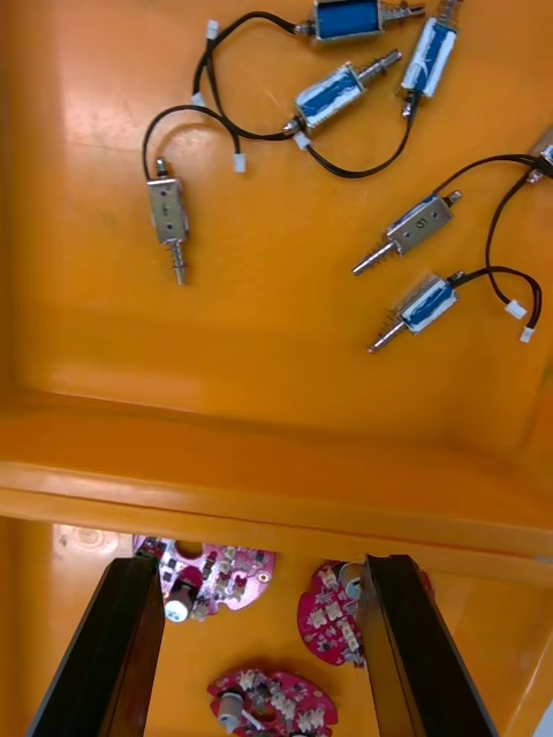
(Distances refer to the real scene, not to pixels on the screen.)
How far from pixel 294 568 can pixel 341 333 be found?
6.23 inches

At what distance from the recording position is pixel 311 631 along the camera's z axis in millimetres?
291

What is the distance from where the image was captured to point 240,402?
0.854 feet

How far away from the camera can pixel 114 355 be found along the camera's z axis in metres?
0.25

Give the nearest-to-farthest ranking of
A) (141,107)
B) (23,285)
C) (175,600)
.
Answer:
(141,107) → (23,285) → (175,600)

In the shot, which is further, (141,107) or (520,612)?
(520,612)

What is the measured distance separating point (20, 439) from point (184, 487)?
3.38 inches

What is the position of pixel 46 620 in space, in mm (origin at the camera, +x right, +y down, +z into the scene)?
(-153, 184, 312)

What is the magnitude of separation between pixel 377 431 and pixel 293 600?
133 millimetres

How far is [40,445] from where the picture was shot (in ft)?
0.71

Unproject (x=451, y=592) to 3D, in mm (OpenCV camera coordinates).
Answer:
(124, 157, 299)

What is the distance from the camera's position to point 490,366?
252 millimetres

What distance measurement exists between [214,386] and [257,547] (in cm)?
8.9

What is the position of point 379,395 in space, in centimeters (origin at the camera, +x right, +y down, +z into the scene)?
(6.5, 2.2, 25.8)

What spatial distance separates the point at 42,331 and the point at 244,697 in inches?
11.32

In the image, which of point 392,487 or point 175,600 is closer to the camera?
point 392,487

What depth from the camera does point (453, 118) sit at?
0.21 meters

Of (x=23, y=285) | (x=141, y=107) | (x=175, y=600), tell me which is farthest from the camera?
(x=175, y=600)

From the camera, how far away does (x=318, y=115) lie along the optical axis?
20.2 cm

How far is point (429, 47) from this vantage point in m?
0.20

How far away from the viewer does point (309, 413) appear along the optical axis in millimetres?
262

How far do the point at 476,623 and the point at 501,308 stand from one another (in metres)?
0.20
